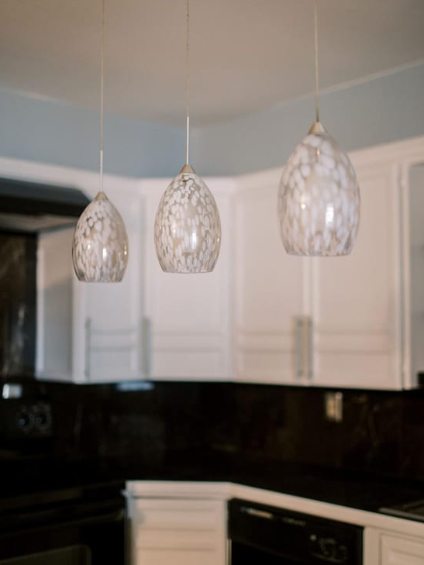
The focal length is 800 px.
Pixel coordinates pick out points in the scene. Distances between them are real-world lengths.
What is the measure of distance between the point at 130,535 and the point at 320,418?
1.03m

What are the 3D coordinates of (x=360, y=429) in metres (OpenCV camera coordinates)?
(0.67, 0.66, 3.59)

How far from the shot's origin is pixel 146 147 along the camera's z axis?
4.23 metres

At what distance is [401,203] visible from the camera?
319cm

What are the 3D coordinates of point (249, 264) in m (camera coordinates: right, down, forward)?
(0.18, -0.08, 3.80)

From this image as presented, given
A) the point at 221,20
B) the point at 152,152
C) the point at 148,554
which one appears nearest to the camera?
the point at 221,20

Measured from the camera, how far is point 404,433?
135 inches

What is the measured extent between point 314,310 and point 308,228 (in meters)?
1.99

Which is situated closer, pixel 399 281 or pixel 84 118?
pixel 399 281

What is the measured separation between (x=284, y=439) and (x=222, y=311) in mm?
715

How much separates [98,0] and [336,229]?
1558 mm

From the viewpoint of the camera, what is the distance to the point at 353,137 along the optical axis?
3661 mm

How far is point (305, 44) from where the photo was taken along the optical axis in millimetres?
3119

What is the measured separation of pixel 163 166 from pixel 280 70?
3.54 feet

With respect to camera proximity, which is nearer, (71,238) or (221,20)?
(221,20)

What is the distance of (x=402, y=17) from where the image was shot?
287 centimetres

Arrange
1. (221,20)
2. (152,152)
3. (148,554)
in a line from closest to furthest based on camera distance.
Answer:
(221,20), (148,554), (152,152)

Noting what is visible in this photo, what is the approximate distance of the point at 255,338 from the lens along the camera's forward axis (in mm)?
3740

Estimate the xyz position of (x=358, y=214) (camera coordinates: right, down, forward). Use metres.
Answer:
(0.29, -0.14, 1.58)

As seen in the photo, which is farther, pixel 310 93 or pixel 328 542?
pixel 310 93

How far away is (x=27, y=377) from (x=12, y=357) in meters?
0.12

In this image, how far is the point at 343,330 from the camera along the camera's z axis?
3354 mm

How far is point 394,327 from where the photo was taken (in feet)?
10.4
